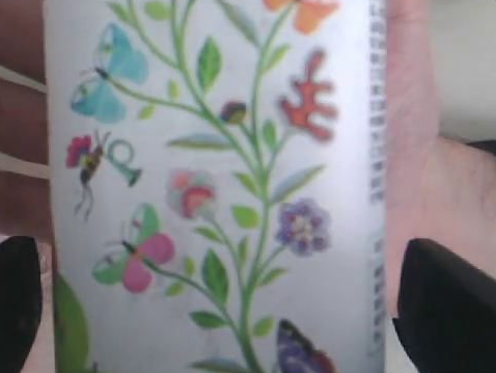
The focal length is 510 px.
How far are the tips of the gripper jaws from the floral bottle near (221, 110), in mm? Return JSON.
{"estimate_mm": 60}

